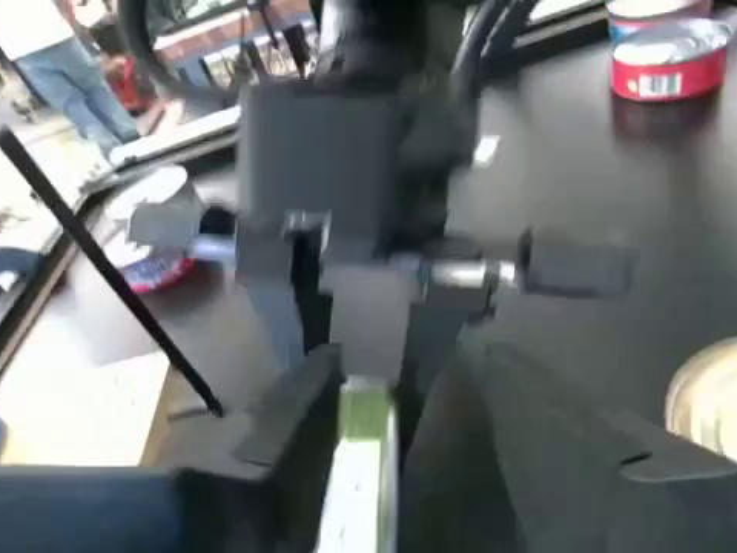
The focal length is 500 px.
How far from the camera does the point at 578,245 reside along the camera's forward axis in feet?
0.515

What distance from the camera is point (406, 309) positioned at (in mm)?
305

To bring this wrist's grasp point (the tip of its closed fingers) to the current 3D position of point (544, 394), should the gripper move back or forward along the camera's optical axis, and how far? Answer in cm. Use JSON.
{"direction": "back", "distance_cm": 3.0}

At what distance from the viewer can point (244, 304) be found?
0.363 meters

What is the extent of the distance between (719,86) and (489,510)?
388 mm

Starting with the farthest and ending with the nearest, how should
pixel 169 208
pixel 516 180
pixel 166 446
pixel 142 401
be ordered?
pixel 516 180
pixel 166 446
pixel 142 401
pixel 169 208

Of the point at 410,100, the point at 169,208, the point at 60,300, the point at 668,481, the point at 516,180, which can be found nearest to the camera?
the point at 668,481

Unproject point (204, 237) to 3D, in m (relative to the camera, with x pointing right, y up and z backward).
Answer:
(-0.060, 0.014, -0.184)

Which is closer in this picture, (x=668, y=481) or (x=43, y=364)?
(x=668, y=481)

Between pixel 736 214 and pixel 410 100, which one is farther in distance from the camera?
pixel 736 214

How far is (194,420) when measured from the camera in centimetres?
29.2

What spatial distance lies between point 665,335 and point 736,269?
5.9 centimetres

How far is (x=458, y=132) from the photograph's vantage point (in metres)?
0.122

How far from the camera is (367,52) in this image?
173 millimetres

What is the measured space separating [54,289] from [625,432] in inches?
20.72

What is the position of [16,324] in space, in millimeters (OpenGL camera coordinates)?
(-311, -43, -438)

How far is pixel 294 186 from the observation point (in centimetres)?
12.7

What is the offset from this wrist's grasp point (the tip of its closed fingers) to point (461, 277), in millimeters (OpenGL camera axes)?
(21, 20, -65)

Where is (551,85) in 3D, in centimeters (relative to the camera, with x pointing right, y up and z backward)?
(17.7, 18.4, -47.7)

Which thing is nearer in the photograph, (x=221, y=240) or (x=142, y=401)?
(x=221, y=240)

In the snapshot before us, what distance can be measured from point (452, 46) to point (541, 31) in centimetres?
43.8

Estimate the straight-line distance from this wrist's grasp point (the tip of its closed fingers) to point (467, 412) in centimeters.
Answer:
14.4

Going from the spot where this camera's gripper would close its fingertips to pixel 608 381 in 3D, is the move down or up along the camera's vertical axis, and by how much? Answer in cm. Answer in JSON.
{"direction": "down", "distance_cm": 2.9}

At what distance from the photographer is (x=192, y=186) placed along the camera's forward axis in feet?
1.661

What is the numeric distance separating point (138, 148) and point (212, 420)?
51.7 centimetres

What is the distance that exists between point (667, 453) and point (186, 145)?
0.658 m

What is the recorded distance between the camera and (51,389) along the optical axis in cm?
28.0
